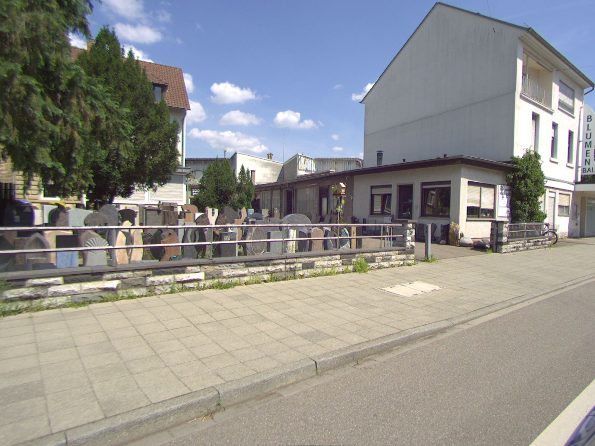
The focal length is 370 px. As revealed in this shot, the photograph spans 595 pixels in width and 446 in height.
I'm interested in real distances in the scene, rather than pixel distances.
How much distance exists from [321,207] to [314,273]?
1731 centimetres

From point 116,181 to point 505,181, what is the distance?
17385 mm

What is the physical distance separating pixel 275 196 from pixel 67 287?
27129 millimetres

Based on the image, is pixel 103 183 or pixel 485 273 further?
pixel 103 183

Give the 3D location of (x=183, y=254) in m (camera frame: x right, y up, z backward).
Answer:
(-2.16, -0.57, -7.16)

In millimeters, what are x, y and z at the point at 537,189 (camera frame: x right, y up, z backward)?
(12014, 1601, -17900)

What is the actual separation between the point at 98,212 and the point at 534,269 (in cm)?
1309

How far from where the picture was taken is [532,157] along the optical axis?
18.4m

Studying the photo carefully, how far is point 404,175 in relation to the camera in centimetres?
1740

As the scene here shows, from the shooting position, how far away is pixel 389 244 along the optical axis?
417 inches

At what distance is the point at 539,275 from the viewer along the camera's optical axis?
8.70 metres

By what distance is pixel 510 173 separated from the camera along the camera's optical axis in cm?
1671

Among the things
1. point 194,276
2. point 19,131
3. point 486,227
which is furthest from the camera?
point 486,227

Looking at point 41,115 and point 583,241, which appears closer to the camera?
point 41,115

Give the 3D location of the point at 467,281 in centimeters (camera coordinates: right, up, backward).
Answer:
(368, -122, -783)

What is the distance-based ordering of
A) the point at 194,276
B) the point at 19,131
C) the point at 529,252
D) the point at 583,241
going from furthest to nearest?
the point at 583,241
the point at 529,252
the point at 19,131
the point at 194,276

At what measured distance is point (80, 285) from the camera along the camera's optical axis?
5.06m

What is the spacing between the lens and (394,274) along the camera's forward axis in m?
8.00

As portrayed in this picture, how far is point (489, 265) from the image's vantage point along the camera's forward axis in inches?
395

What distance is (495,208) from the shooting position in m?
16.7

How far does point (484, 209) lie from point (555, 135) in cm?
773

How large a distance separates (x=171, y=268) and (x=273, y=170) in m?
39.6
